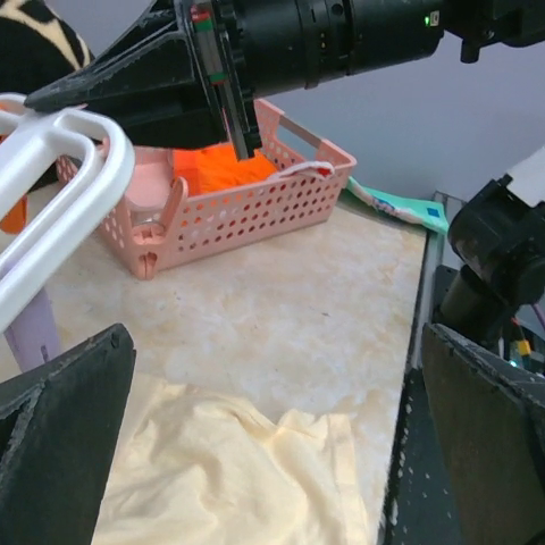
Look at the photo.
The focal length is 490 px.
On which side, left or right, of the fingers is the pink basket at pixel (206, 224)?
left

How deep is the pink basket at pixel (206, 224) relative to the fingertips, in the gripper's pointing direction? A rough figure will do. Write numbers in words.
twenty-six centimetres

